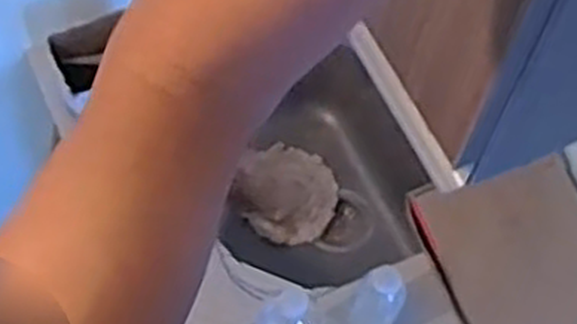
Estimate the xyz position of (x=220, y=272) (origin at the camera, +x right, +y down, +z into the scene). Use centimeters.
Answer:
(-9.2, 15.0, 126.6)

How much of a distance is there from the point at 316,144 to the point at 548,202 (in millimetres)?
486

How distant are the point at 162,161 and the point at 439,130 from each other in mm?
337

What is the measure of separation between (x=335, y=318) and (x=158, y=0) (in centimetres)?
94.3

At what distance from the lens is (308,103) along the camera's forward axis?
5.218 ft

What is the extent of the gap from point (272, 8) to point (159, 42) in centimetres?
4.2

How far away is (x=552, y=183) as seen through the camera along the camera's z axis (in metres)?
1.245

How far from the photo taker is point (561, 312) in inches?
48.26

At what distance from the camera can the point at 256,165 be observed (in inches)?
60.76

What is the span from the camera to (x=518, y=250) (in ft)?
4.061

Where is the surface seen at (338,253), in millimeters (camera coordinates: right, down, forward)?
(82, 150, 1531)

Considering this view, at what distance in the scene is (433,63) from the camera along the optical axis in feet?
1.998

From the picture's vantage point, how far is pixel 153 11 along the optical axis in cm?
33.9

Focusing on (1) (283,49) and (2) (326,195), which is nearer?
(1) (283,49)

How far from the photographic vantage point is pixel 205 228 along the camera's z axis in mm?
336

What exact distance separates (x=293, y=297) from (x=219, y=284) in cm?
28.5

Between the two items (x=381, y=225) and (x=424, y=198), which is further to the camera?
(x=381, y=225)

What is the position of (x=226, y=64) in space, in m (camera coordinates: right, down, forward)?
(-0.021, -0.034, 0.325)

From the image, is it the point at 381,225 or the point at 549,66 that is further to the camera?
the point at 381,225

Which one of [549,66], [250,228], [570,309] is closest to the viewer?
[549,66]

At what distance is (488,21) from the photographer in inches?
20.52

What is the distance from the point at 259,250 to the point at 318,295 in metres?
0.272

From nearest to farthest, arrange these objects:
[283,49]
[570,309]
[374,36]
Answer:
[283,49] → [374,36] → [570,309]
